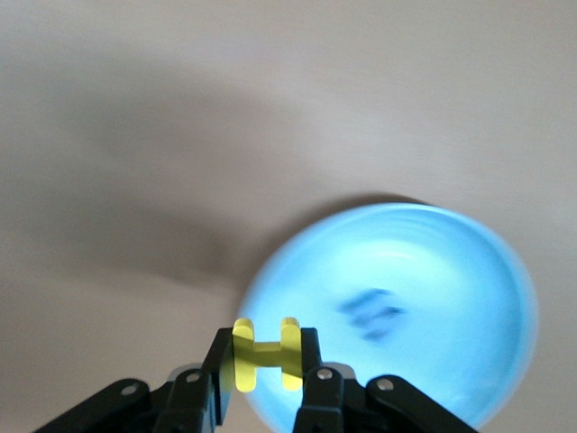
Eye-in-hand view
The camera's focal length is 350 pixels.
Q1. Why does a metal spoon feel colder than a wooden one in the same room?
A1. Metal conducts heat away from your hand faster than wood does.

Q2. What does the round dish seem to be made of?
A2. It seems to be made of plastic.

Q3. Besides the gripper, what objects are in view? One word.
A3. Plate

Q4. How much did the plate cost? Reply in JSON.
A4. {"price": null, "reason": "can't tell from the photo"}

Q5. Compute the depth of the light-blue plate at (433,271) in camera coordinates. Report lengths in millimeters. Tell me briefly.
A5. About 244 millimeters.

